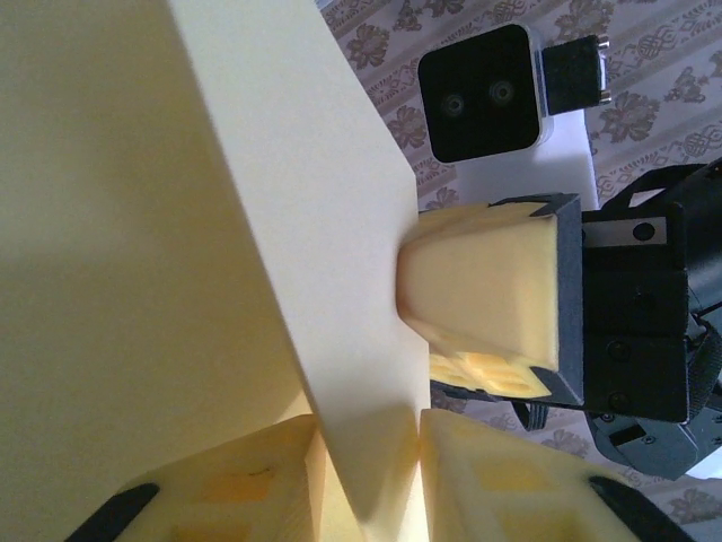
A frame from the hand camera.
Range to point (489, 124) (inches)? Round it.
About 6 in.

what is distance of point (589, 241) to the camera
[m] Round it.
About 0.14 m.

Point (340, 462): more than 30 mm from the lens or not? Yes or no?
Yes.

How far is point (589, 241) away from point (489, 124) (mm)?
About 54 mm.

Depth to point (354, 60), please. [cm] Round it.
About 69 cm.

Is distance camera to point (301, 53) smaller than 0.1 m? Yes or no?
Yes.

